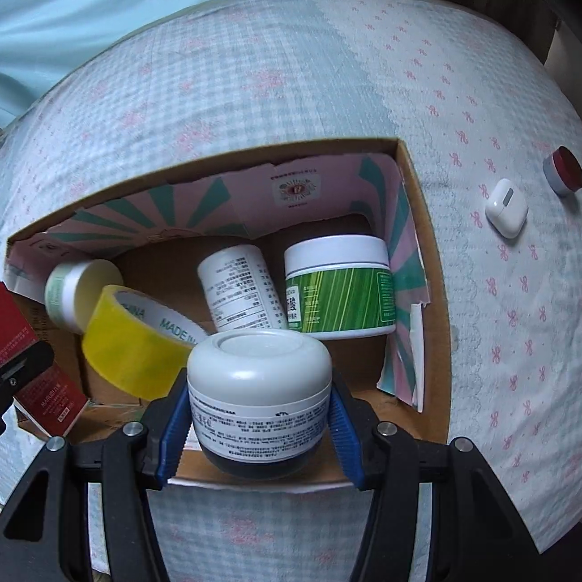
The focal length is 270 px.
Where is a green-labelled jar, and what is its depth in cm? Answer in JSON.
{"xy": [342, 287], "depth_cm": 14.0}
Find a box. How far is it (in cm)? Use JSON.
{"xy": [432, 269], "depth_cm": 10.4}
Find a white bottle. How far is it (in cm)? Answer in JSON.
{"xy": [239, 287], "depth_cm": 17.4}
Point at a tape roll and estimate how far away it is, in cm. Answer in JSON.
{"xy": [132, 354], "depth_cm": 14.0}
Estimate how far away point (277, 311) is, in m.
0.177
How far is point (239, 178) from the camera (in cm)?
13.6
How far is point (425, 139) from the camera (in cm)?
18.6
